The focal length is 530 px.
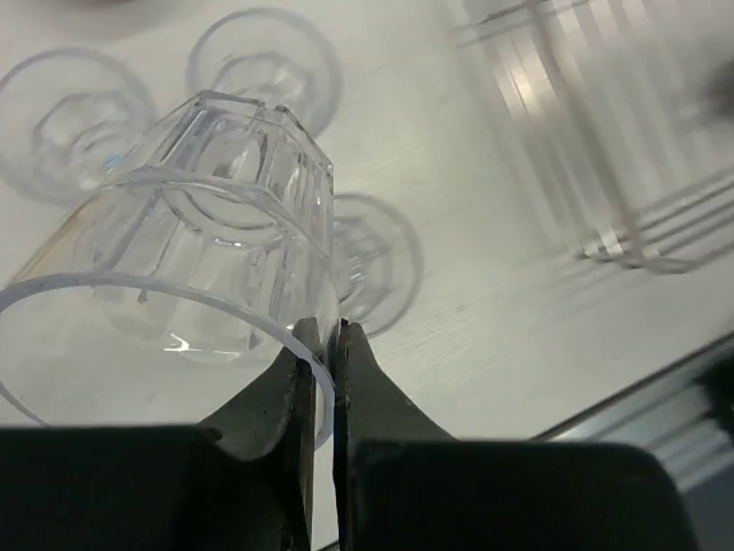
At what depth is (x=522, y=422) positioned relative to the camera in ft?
1.337

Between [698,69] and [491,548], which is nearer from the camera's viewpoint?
[491,548]

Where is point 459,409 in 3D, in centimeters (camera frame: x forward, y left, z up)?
(39.7, -6.9, -10.1)

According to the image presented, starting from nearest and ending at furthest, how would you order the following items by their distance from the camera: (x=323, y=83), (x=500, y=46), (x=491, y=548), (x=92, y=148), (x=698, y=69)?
1. (x=491, y=548)
2. (x=92, y=148)
3. (x=323, y=83)
4. (x=500, y=46)
5. (x=698, y=69)

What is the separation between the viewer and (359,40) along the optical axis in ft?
1.294

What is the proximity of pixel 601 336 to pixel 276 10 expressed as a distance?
0.358 m

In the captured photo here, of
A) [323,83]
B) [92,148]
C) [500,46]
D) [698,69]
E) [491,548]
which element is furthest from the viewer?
[698,69]

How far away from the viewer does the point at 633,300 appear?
0.434 meters

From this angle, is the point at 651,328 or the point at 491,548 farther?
the point at 651,328

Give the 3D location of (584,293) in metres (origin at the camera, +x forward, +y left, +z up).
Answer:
(0.424, -0.175, -0.015)

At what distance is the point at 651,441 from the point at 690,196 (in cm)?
20.8

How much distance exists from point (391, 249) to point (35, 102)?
0.265m

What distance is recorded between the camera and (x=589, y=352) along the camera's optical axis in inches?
16.65

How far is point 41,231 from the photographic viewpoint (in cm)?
34.3

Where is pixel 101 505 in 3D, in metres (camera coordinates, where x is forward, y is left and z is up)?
(0.034, 0.017, -0.015)

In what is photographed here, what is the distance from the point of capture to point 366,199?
15.35 inches

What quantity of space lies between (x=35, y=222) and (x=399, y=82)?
27.6cm

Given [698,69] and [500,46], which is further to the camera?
[698,69]

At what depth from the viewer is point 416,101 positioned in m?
0.401

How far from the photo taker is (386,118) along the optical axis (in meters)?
0.396

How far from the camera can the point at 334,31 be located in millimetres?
391

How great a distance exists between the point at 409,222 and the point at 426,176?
38 mm

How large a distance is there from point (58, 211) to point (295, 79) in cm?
18.8
